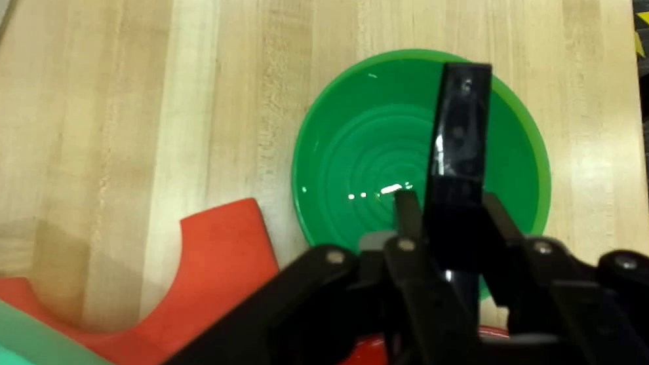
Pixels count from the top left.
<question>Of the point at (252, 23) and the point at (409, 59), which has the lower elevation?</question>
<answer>It's the point at (252, 23).</answer>
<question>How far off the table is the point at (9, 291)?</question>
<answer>It's 2.2cm up.</answer>
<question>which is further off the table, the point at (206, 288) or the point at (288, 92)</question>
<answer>It's the point at (206, 288).</answer>
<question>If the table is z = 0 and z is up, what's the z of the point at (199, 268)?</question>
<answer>Its height is 3.9cm.</answer>
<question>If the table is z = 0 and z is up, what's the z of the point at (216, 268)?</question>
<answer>Its height is 4.0cm.</answer>
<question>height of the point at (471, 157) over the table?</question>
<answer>It's 12.1cm up.</answer>
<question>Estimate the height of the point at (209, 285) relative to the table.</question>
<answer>Its height is 4.0cm.</answer>
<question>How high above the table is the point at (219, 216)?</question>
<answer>Its height is 4.0cm.</answer>
